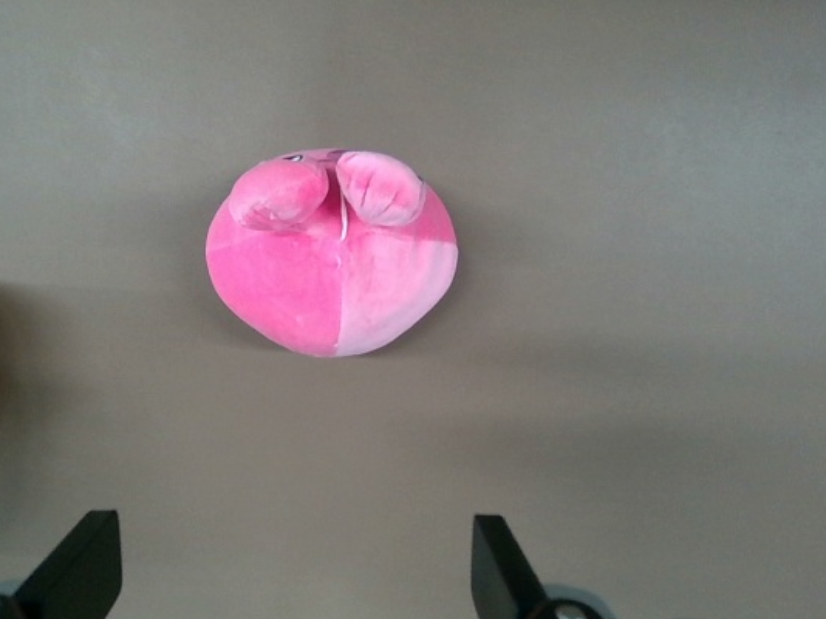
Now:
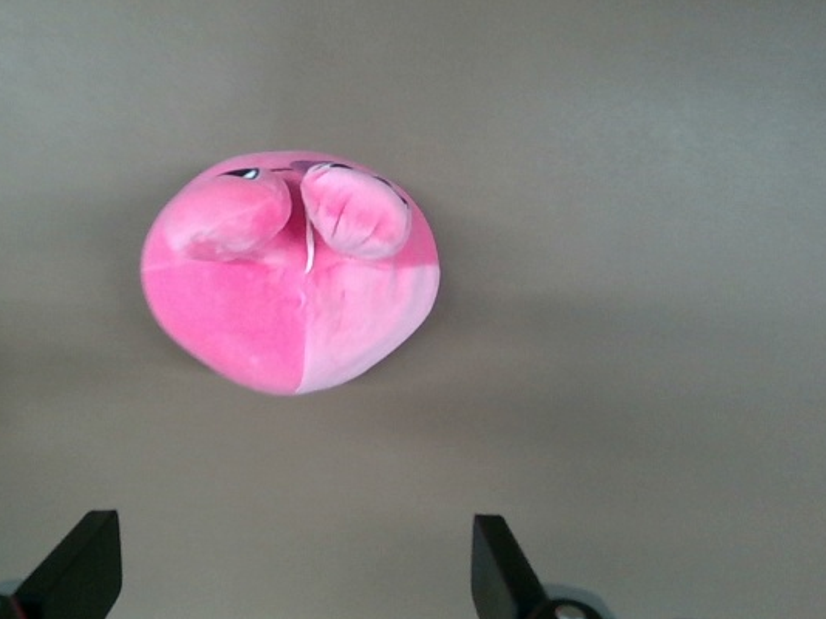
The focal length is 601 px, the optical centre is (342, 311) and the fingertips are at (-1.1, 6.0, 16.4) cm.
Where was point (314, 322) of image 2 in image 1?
[349, 281]
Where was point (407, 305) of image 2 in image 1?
[428, 274]
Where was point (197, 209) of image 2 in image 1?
[255, 184]
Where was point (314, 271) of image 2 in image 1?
[348, 239]
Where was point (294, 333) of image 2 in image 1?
[332, 292]
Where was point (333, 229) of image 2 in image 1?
[361, 200]
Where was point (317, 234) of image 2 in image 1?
[349, 207]
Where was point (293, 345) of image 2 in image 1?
[331, 303]
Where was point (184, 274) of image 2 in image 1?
[242, 249]
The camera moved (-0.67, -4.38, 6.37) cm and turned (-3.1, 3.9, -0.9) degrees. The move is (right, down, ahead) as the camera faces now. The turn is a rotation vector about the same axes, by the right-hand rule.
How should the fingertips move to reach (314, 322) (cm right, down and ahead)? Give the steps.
In image 1: (349, 281)
Lens distortion: small
Corrected for the turn = (349, 281) rotated by (3.1, -3.9, 0.9) degrees = (309, 248)
Disparity in y = 248 − 322 = -74 px
Pixels from centre = 248 − 311 = -63 px
Depth = (focal length × move down − pixels from centre × move ahead) / disparity = (601 × (-4.38) − (-63) × 6.37) / (-74) = (-2632.38 − (-401.31)) / (-74) = -2231.07 / (-74) = 30.1 cm
Right of the camera = (x − centre x) × depth / focal length = (314 − 342) × 30.1 / 601 = -1.4 cm
Down from the camera = (y − centre y) × depth / focal length = (322 − 311) × 30.1 / 601 = 0.6 cm
From the fingertips = (right, down, depth) − fingertips = (-1.4, 0.6, 30.1) − (-1.1, 6.0, 16.4) = (-0.3, -5.4, 13.7) cm
Between the fingers? no
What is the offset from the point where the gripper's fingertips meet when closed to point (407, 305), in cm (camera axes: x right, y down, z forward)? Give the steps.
In image 1: (428, 274)
Lens distortion: small
Corrected for the turn = (428, 274) rotated by (3.1, -3.9, 0.9) degrees = (388, 243)
Disparity in y = 243 − 305 = -62 px
Pixels from centre = 243 − 311 = -68 px
Depth = (focal length × move down − pixels from centre × move ahead) / disparity = (601 × (-4.38) − (-68) × 6.37) / (-62) = (-2632.38 − (-433.16)) / (-62) = -2199.22 / (-62) = 35.5 cm
Right of the camera = (x − centre x) × depth / focal length = (407 − 342) × 35.5 / 601 = 3.8 cm
Down from the camera = (y − centre y) × depth / focal length = (305 − 311) × 35.5 / 601 = -0.4 cm
From the fingertips = (right, down, depth) − fingertips = (3.8, -0.4, 35.5) − (-1.1, 6.0, 16.4) = (4.9, -6.4, 19.1) cm
Between the fingers? no
